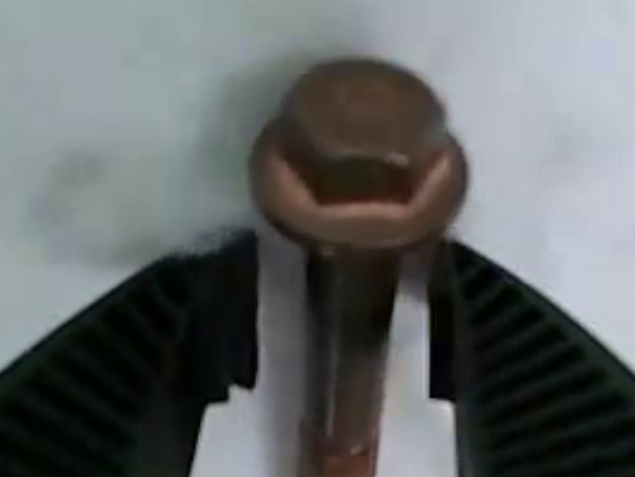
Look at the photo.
| Euclidean distance pixel (473,413) to pixel (125,373) (cm) | 3.3 |
| pixel (185,270) distance from viewpoint (cm) | 12.1 |
| distance camera to pixel (416,53) (cm) | 10.6 |
| pixel (414,27) ↔ pixel (387,432) distance (cm) | 6.1 |
